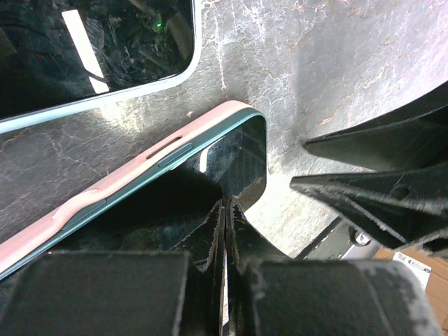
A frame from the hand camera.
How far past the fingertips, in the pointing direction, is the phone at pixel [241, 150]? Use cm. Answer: 1.6cm forward.
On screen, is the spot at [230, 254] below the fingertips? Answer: Yes.
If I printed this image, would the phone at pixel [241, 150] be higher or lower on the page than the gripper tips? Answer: Higher.
